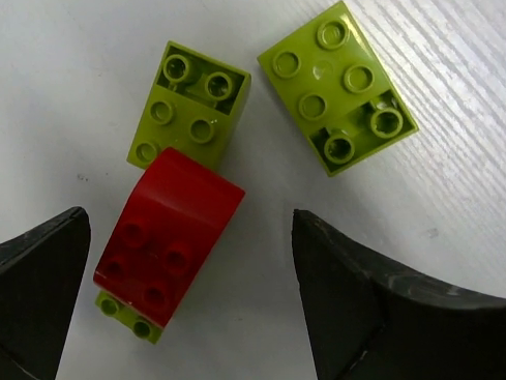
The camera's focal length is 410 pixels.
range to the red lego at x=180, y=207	12.8 cm.
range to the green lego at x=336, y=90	12.8 cm.
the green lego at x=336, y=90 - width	3.0 cm.
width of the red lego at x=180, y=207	3.1 cm.
